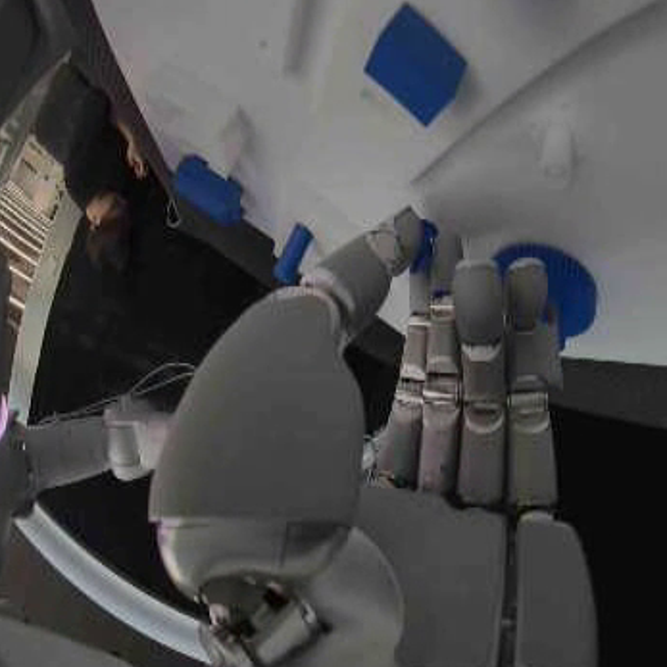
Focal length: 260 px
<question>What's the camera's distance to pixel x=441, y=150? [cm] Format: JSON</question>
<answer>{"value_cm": 8.1}</answer>
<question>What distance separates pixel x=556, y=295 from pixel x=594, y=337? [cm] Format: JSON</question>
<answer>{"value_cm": 5.9}</answer>
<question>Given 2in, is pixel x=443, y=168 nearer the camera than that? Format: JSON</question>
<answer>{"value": false}</answer>
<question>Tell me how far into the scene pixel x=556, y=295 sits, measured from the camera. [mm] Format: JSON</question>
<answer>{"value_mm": 97}</answer>
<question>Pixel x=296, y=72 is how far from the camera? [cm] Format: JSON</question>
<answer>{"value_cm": 9.2}</answer>
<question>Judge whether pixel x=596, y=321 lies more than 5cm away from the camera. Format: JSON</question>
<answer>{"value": true}</answer>
